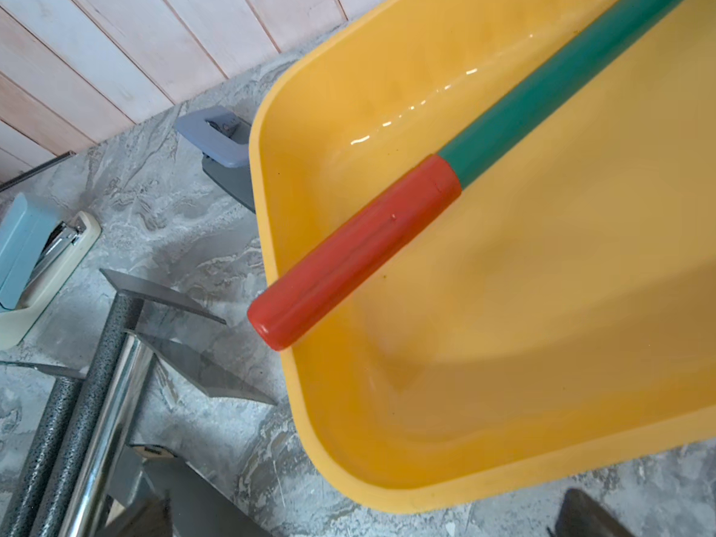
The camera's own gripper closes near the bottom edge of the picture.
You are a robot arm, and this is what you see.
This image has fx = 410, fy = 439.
What is the fingertip distance to the green shaft seen at (615,30) in inches? Answer in JSON. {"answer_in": 9.6}
how far left right up down to get on the red handle seen at (365,242)
(in inches) Answer in JSON. Use signs: + is left and up. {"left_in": 0.0, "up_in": 0.9}
What's the along-axis gap between the gripper tips and the red handle seen at (365,242) in inches? Answer in JSON. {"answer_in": 4.2}
